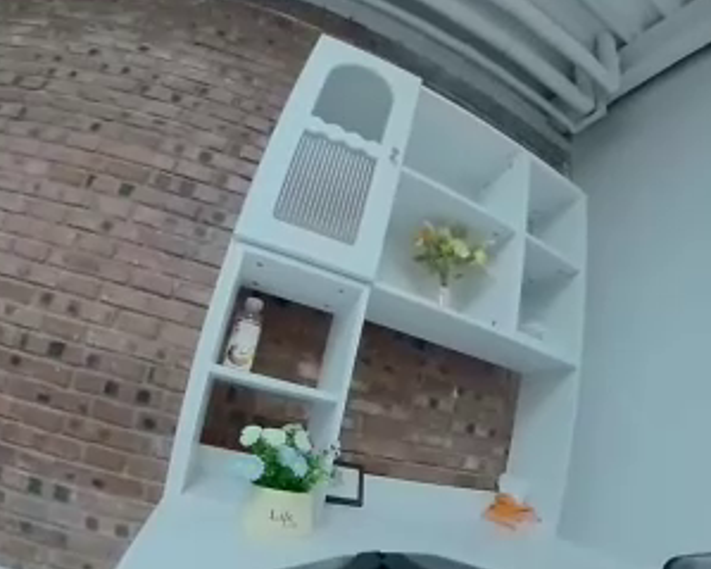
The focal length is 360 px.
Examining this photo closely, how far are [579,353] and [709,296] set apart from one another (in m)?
0.58

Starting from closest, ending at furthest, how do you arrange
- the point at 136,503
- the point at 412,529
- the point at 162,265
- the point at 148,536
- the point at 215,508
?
the point at 148,536, the point at 215,508, the point at 412,529, the point at 136,503, the point at 162,265

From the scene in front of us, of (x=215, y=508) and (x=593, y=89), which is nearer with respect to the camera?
(x=215, y=508)

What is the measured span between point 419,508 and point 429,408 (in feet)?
1.06

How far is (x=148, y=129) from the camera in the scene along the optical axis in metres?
1.03

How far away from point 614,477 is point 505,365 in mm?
598

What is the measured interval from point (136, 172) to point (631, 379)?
1.77m

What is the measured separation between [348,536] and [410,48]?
6.131 feet

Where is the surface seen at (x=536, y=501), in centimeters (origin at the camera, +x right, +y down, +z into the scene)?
(54.6, 62.6, 85.9)

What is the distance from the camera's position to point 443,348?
1.17 meters

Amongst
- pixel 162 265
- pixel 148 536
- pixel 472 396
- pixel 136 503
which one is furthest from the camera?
pixel 472 396

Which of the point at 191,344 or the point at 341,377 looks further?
the point at 191,344

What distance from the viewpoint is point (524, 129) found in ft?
5.67

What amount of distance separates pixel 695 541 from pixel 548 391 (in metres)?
0.69

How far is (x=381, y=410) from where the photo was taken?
3.375 ft

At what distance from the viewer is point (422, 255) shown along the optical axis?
1.04m

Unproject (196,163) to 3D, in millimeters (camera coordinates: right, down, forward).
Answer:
(-470, -375, 1056)

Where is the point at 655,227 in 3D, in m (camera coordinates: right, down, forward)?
(1.208, -0.301, 1.236)

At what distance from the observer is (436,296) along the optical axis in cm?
107.0

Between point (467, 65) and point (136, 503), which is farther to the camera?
point (467, 65)

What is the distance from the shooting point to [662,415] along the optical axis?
921mm

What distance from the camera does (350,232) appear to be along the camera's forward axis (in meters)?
0.79

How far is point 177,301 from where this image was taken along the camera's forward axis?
92.9cm
